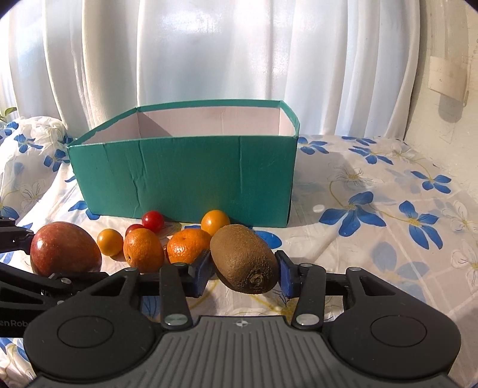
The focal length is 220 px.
the brown kiwi near (243,258) how wide
A. 0.4 cm B. 0.9 cm C. 3.2 cm D. 1.7 cm
=> C
Between the open teal box near (185,173) and the brown kiwi near (243,258), which is further from where the shot was taken?
A. the brown kiwi B. the open teal box
=> B
